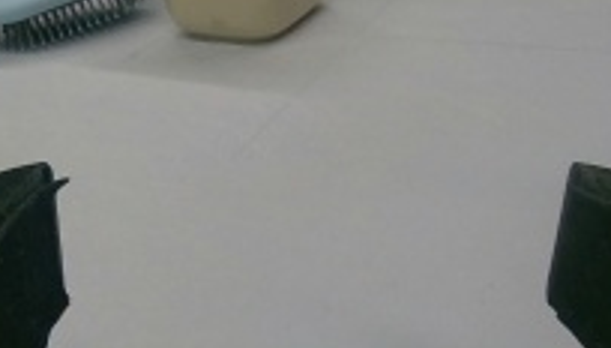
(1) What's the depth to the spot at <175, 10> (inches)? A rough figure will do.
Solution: 15 in
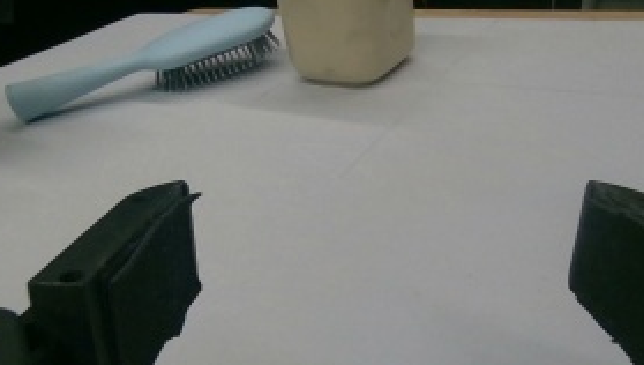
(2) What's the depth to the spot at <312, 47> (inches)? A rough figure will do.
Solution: 14 in
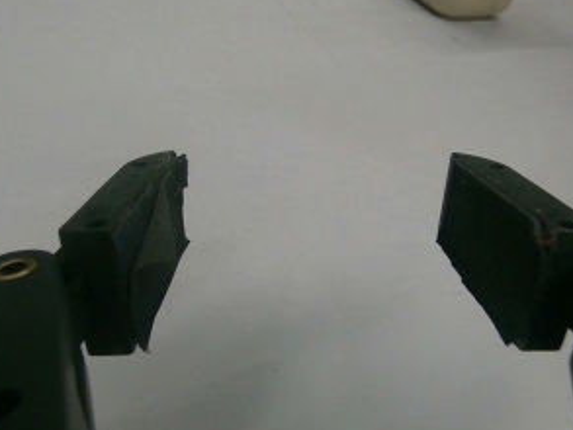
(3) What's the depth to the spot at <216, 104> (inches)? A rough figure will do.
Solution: 9 in
